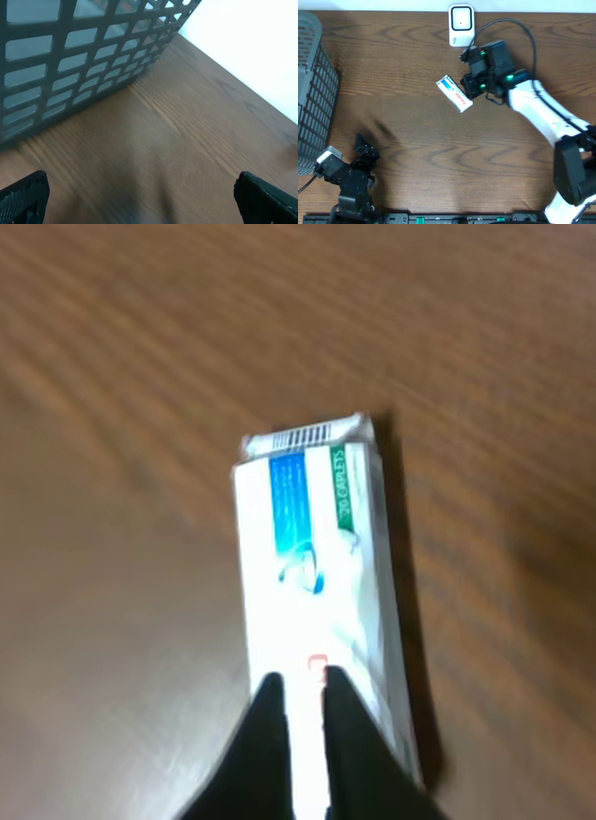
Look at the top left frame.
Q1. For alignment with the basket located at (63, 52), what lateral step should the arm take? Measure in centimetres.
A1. left: 5.0

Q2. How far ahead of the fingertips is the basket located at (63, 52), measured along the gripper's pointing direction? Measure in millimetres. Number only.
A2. 67

